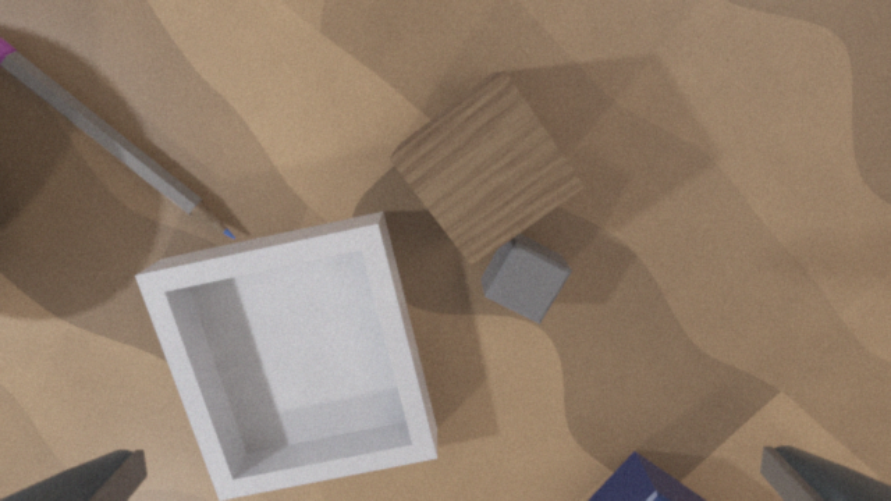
[INFO] Gripper-view vertical move to the cube @ (486, 167): Up
[INFO] gripper-frame up/down to the pencil: 5 centimeters up
[INFO] the pencil offset from gripper (L/R): 12 centimeters left
[INFO] gripper nearer the cube @ (525, 277) vs the tray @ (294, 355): The cube
[INFO] nearest to tool tip (the surface at (847, 311) vs the surface at (273, 146)): The surface at (273, 146)
[INFO] TCP correction for the surface at (464, 86): 0 centimeters right, then 7 centimeters up
[INFO] fingertip plane to the pencil: 11 centimeters
